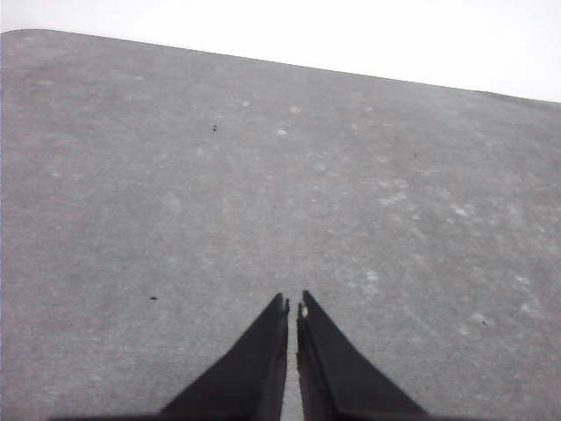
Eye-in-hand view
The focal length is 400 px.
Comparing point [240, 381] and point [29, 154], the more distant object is point [29, 154].
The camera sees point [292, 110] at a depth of 53.1 cm.
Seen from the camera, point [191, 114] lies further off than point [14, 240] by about 20.1 cm.
